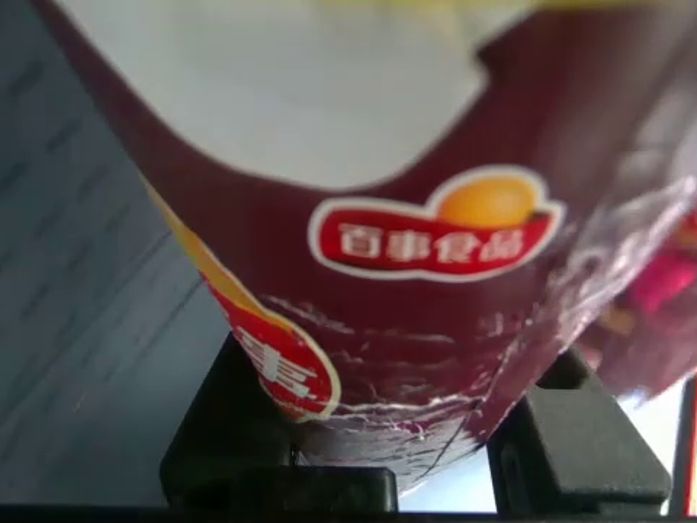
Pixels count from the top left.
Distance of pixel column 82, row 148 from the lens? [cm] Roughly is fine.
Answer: Roughly 19 centimeters.
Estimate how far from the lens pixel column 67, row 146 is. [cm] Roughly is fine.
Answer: 19 centimeters, roughly.
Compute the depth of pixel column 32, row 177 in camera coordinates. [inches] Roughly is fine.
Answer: Its depth is about 7 inches.
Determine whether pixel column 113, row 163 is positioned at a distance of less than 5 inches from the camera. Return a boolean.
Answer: false
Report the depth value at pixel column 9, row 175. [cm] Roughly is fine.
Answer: About 17 centimeters.
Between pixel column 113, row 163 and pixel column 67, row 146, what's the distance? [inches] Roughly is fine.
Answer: About 1 inch, straight-line.
